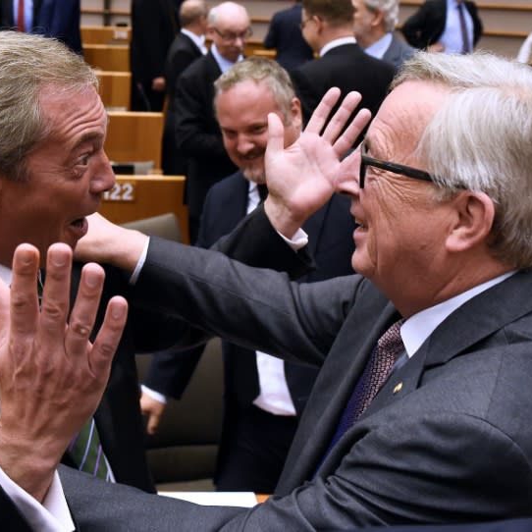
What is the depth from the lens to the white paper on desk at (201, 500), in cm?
169.7
